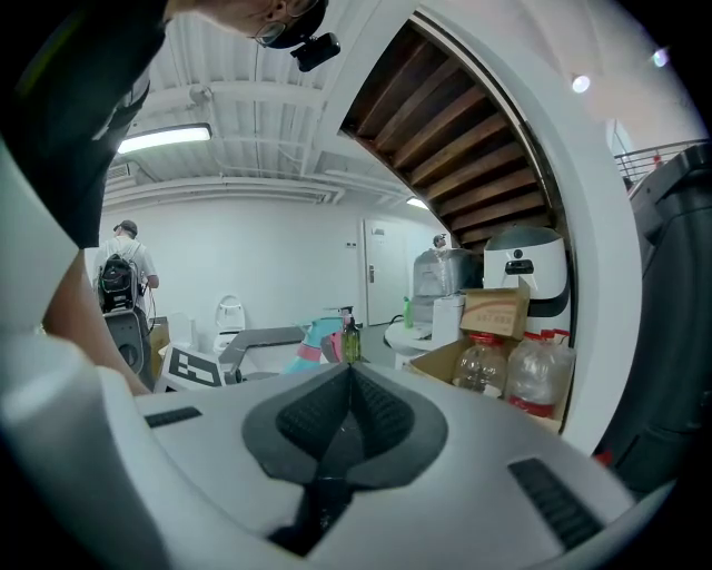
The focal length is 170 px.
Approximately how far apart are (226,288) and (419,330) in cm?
255.6

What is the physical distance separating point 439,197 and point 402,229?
170.1 cm

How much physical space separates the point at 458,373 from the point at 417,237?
3436 mm

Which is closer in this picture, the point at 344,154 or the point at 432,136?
the point at 432,136

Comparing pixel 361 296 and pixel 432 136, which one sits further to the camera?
pixel 361 296

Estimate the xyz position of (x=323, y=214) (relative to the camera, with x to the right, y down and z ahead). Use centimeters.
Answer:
(-55.7, -117.9, 277.8)

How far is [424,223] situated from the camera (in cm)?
378.2

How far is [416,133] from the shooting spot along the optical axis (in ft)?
4.23

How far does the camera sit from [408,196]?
109.19 inches

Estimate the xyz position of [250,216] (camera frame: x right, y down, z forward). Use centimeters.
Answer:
(-163.1, -102.6, 228.9)

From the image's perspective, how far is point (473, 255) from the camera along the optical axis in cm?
143.0

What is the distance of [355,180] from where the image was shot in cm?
230.6

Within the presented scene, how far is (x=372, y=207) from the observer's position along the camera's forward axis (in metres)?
3.19

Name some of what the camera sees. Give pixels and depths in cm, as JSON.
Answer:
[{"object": "bottle", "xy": [317, 338], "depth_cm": 21.5}]

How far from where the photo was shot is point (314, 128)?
130.1 cm

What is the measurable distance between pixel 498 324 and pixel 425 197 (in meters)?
1.73

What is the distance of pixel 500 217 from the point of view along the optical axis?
4.891ft

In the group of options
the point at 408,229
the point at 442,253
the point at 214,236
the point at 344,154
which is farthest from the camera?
the point at 408,229
